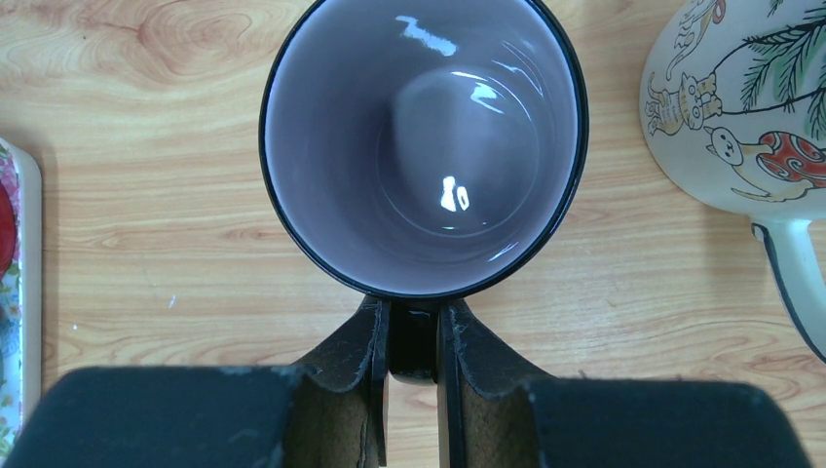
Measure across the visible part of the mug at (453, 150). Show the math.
Physical span ≈ 8.4 cm
Opposite edges: (260, 150), (584, 150)
Span in pixels = 584 - 260 = 324 px
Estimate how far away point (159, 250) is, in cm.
22.3
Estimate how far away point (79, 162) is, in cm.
22.7
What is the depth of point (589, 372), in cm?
19.4
